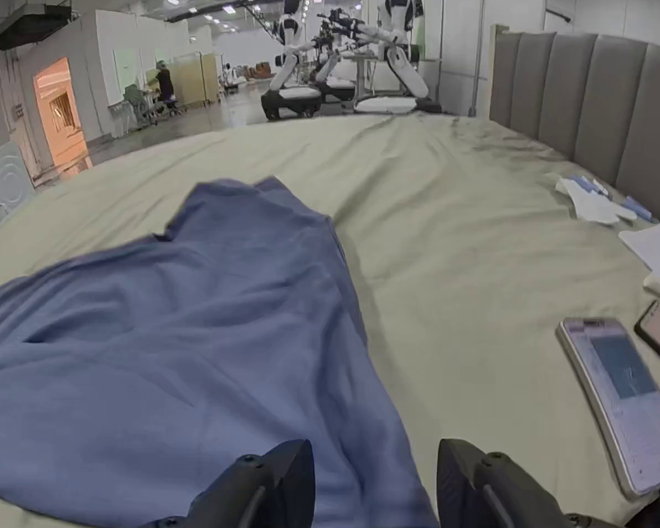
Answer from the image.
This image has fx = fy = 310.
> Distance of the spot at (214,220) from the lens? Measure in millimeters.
~367 millimeters.
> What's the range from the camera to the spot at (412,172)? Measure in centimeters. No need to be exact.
~49 centimeters.
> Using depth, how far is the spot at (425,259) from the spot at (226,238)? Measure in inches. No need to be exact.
~8 inches.
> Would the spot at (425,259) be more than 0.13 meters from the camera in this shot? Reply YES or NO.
YES.
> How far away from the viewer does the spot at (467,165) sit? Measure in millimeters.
~531 millimeters.
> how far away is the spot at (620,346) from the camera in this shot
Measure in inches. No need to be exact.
~7 inches.
